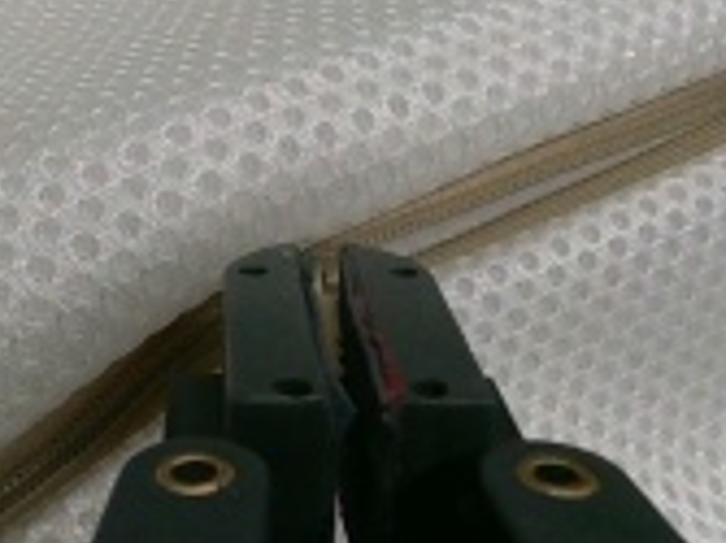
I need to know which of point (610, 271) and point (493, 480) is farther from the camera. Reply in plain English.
My answer is point (610, 271).
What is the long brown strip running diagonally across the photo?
A zipper
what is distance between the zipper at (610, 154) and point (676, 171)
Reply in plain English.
Around 1.1 centimetres, point to point.
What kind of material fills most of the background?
White mesh fabric
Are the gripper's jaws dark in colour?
Yes, the gripper's jaws are dark.
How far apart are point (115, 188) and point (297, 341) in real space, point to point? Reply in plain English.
That's roughly 2.8 centimetres.
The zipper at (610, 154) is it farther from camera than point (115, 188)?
yes
